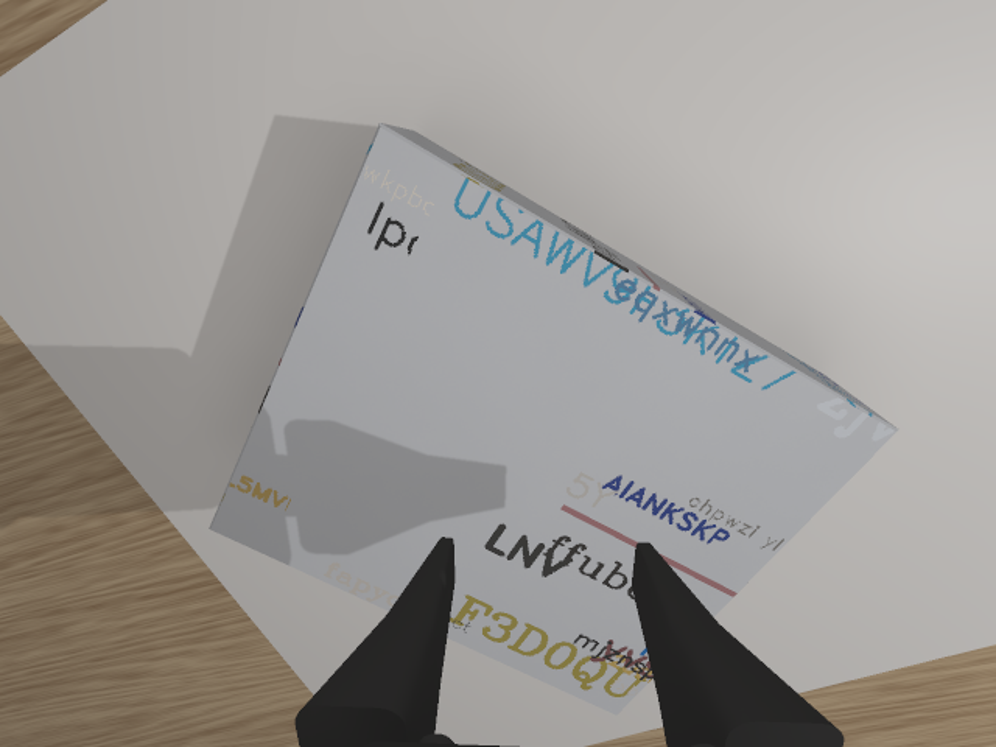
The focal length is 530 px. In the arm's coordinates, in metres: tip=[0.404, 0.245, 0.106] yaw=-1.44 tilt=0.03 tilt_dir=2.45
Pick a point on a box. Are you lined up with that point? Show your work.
Box: at (526, 425)
Spot straight below the gripper: (541, 480)
Error right in the picture ≈ -0.005 m
Error up in the picture ≈ 0.019 m
Picture right, in the arm's axes = (cos(yaw), sin(yaw)) = (cos(-1.44), sin(-1.44)) = (0.130, -0.991)
Picture up, in the arm's axes = (-sin(yaw), cos(yaw)) = (0.991, 0.130)
Move = error right × picture right + error up × picture up = -0.005 × (0.130, -0.991) + 0.019 × (0.991, 0.130) = (0.018, 0.007) m
New position = tip + move = (0.404, 0.245) + (0.018, 0.007) = (0.422, 0.252) m
Distance to move = √(0.018² + 0.007²) = 0.019 m
Lined up (within 0.02 m)? 0.019 < 0.02, so yes
